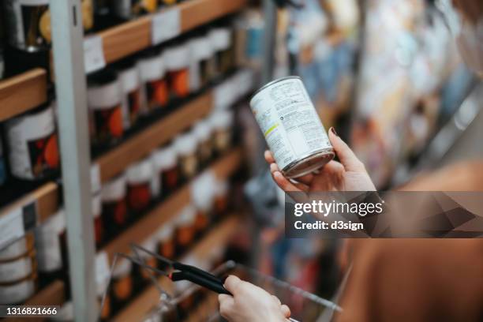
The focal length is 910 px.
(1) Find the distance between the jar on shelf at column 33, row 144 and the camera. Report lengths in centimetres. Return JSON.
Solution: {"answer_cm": 122.0}
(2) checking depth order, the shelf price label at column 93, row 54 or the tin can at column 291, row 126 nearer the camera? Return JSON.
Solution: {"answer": "tin can"}
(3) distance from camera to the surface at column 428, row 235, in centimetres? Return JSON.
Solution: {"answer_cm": 90.4}
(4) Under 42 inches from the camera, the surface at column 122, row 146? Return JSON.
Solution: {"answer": false}
